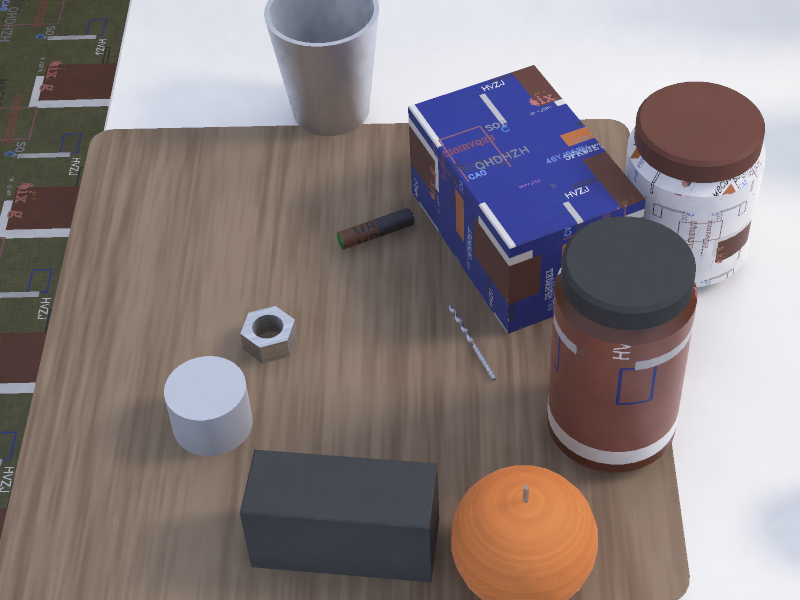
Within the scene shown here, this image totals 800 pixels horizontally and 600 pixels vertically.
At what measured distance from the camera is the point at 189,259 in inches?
32.84

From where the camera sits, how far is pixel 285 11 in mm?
879

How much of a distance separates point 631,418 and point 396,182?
9.69 inches

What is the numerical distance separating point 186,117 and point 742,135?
0.35 meters

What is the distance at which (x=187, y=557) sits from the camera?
0.70m

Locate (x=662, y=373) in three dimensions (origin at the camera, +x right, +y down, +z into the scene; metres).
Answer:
(0.119, 0.033, 0.669)

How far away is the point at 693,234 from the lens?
767 millimetres

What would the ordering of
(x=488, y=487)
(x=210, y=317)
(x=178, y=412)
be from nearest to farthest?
1. (x=488, y=487)
2. (x=178, y=412)
3. (x=210, y=317)

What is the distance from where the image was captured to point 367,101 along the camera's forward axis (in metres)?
0.90

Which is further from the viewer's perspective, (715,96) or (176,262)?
(176,262)

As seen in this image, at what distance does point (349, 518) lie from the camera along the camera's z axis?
659 mm

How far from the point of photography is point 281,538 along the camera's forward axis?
675mm

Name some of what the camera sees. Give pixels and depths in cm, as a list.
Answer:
- cylinder [208, 405]: 72.6 cm

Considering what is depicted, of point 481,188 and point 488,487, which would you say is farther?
point 481,188

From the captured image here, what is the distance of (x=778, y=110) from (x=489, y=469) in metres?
0.32

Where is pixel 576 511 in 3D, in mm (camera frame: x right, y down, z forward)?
(77, 93, 648)

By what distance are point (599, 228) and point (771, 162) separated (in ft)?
0.81

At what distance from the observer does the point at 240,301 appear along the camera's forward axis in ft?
2.66
